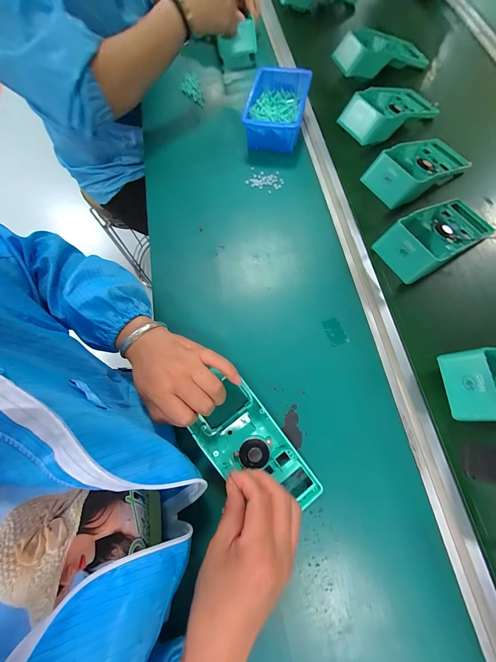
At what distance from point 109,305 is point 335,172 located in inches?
16.98

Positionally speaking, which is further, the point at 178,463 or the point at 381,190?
the point at 381,190

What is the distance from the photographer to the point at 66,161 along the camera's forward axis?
622mm

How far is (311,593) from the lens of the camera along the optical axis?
270 millimetres

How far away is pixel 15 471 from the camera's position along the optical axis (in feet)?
0.533

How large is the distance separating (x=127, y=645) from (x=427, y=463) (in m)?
0.325

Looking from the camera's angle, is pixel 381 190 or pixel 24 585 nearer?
pixel 24 585

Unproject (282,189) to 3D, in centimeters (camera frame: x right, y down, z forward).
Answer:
(5.9, -24.4, 44.7)

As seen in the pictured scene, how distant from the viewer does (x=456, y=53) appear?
2.339 feet

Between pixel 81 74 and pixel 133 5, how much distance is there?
1.065 ft

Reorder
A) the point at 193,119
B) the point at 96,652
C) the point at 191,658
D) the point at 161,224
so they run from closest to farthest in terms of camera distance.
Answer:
1. the point at 96,652
2. the point at 191,658
3. the point at 161,224
4. the point at 193,119

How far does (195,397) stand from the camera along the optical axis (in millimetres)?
266

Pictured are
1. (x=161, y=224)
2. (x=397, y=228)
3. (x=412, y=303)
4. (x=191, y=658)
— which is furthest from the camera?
(x=161, y=224)

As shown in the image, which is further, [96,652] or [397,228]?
[397,228]

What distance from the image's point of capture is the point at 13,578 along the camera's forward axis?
0.161m

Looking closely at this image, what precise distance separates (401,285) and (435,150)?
0.881 feet

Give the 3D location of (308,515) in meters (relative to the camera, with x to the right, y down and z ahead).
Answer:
(0.068, 0.208, 0.292)

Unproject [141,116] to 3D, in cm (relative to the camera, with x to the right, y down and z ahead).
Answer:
(-21.2, -42.8, 51.6)

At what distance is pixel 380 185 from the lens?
1.314ft

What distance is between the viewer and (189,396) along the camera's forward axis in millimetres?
265

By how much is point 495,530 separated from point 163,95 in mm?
799

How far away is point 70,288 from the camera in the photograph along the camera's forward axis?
11.84 inches

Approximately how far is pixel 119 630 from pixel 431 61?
125.9cm
